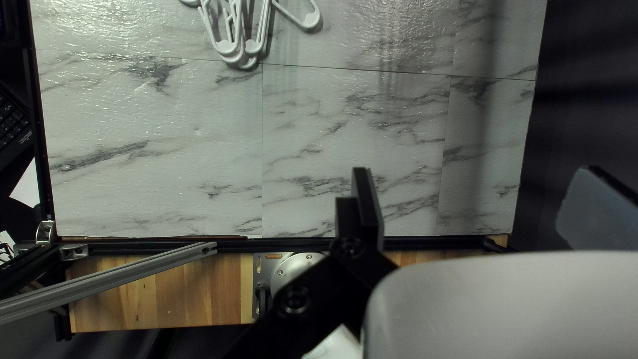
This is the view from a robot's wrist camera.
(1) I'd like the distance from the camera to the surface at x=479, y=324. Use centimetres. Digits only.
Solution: 6.4
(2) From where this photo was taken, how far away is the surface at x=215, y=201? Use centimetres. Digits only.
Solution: 57.0
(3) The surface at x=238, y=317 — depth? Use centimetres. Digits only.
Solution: 61.7
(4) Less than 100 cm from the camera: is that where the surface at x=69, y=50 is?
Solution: yes
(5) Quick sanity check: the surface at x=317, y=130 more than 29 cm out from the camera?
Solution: yes
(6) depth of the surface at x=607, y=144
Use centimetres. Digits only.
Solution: 60.7
